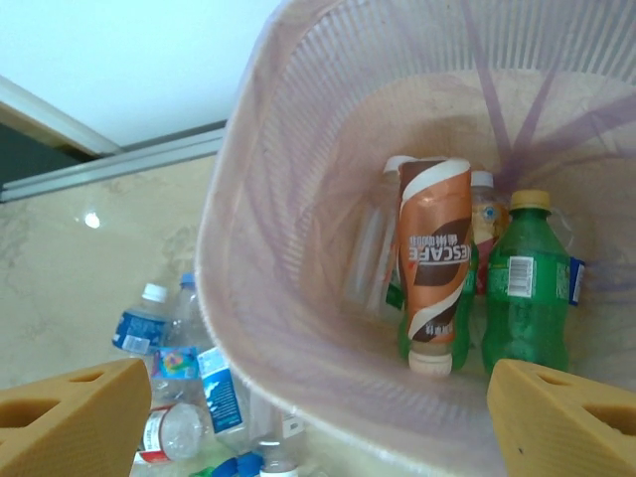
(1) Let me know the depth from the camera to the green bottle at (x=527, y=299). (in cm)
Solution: 30.5 cm
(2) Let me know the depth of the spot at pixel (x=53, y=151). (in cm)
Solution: 78.9 cm
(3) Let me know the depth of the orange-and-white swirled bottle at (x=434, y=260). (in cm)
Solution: 27.9 cm
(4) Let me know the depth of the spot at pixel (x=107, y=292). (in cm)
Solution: 62.0 cm
